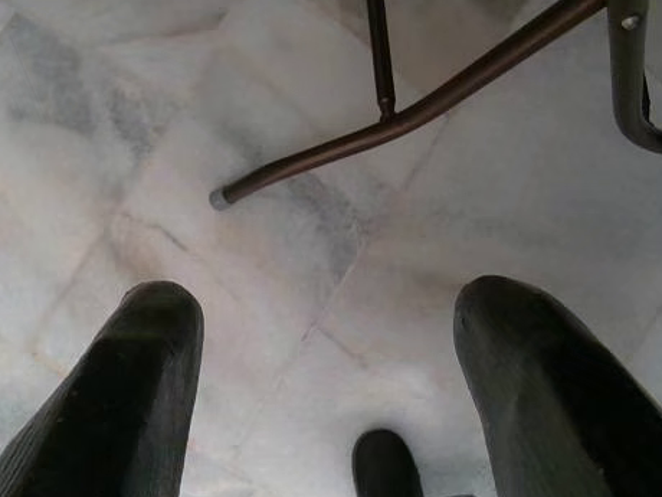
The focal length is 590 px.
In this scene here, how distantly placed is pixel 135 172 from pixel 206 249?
0.443ft

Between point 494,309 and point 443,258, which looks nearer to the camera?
point 494,309

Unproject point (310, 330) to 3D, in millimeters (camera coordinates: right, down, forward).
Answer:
(-24, 96, 679)

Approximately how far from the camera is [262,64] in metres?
0.754

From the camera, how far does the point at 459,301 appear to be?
110 millimetres

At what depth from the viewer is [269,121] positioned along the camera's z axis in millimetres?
736

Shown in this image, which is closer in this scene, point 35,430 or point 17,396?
point 35,430

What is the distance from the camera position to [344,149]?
0.596 m

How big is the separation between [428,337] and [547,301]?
599mm

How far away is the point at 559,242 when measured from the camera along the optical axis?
70.5 cm

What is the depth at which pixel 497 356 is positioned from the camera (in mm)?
87

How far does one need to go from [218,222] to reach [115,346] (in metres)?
0.646

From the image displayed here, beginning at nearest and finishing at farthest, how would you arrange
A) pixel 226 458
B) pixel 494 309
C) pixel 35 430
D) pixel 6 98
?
pixel 35 430 → pixel 494 309 → pixel 226 458 → pixel 6 98

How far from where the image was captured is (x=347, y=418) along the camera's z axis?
2.152 feet

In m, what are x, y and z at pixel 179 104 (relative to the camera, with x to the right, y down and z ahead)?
(-0.191, -0.181, 0.741)

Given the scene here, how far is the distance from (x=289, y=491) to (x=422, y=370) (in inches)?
7.92

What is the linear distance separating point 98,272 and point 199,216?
139mm

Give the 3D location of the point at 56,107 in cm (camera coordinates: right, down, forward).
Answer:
(-35.0, -18.0, 74.0)

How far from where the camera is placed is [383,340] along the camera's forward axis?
67.7 cm

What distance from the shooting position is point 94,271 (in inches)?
27.25

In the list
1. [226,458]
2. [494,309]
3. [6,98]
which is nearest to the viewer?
[494,309]

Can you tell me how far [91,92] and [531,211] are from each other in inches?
22.26
